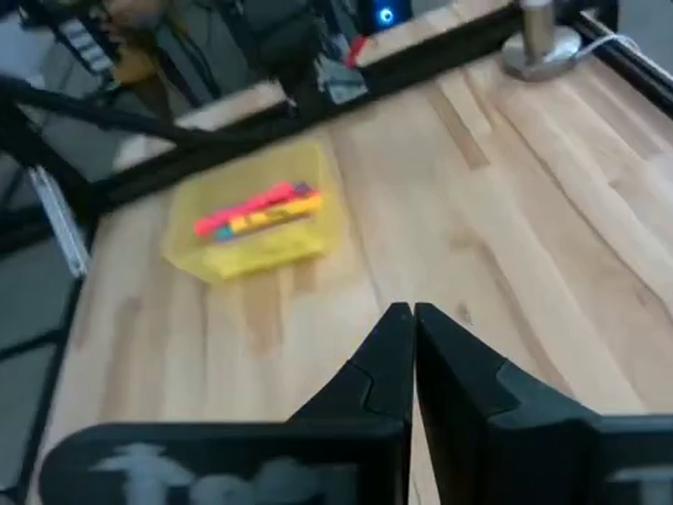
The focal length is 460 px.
how much farther pixel (x=205, y=261) is than pixel (x=561, y=463): 463 millimetres
pixel (x=264, y=197) distance from lens: 550 millimetres
straight-line distance pixel (x=331, y=472) to pixel (x=490, y=23): 724 millimetres
